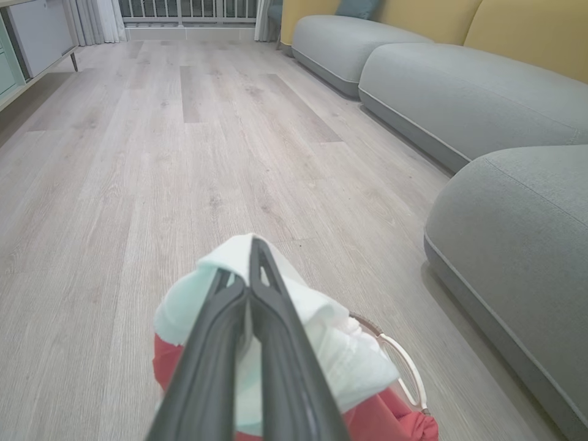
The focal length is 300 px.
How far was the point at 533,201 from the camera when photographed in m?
0.552

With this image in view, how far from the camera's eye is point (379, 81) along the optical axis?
5.301 feet

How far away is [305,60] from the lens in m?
2.452

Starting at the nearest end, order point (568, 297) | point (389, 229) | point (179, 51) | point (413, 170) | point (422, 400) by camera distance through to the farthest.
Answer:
point (422, 400) → point (568, 297) → point (389, 229) → point (413, 170) → point (179, 51)

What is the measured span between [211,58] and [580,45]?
8.234 ft

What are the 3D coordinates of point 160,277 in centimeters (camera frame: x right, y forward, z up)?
(-34.2, 73.4, -14.7)

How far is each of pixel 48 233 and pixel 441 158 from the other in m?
1.450

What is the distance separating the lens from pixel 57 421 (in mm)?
474

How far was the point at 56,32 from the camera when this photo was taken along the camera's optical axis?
157.9 centimetres

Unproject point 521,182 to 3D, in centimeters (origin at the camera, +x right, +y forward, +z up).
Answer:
(41.2, 58.3, 6.9)

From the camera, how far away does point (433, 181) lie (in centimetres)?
125.0

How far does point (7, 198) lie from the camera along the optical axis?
0.884 m

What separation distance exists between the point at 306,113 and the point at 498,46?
1066 millimetres

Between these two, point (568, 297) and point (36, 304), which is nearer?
point (568, 297)

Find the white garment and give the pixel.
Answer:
(332, 349)

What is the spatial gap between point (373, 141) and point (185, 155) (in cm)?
89.8

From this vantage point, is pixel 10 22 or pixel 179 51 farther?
pixel 179 51

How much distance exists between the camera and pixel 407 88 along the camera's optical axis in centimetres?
142.2
